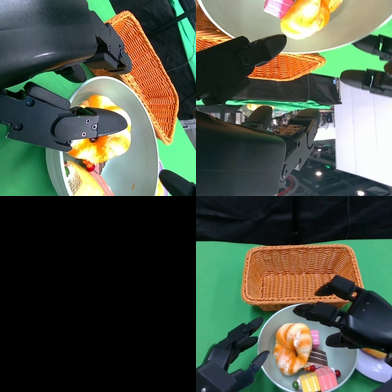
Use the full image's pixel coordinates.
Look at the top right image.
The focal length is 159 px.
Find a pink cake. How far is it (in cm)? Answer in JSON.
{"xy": [277, 6], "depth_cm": 18.7}
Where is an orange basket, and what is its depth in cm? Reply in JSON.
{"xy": [281, 67], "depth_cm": 47.3}
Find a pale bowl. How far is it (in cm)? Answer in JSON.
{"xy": [363, 24], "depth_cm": 20.9}
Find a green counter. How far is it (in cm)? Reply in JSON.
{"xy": [342, 57], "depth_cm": 53.1}
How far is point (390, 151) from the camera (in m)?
1.934
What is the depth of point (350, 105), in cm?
244.1
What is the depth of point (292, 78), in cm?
47.6
